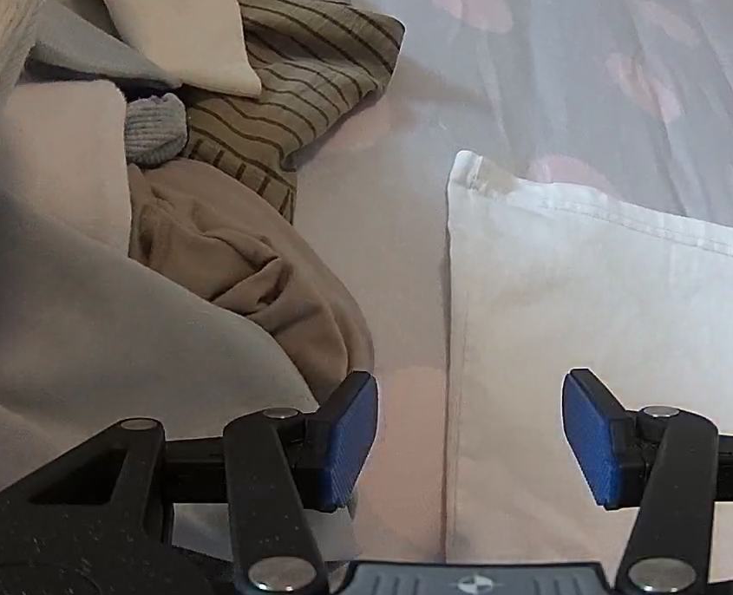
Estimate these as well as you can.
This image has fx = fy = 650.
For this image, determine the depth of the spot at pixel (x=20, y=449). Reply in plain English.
In this image, the depth of the spot at pixel (x=20, y=449) is roughly 12.4cm.
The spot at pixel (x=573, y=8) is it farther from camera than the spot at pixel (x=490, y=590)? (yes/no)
yes
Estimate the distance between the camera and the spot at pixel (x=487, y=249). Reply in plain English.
Measured from the camera, the spot at pixel (x=487, y=249) is 29.4cm away.
